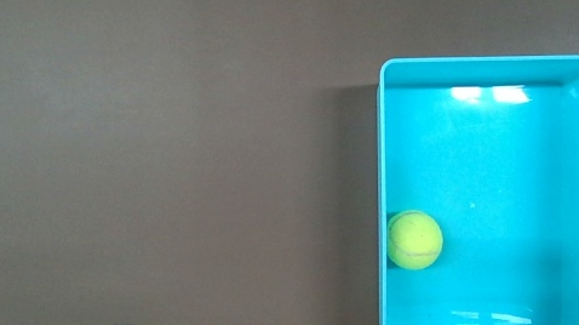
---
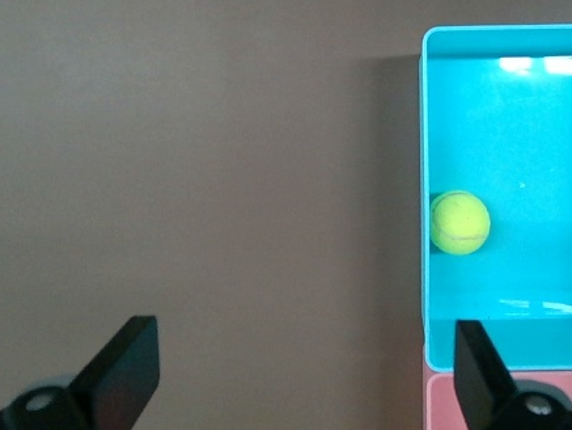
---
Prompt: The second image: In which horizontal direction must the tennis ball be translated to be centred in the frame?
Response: Left.

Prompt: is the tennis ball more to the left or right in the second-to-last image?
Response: Right.

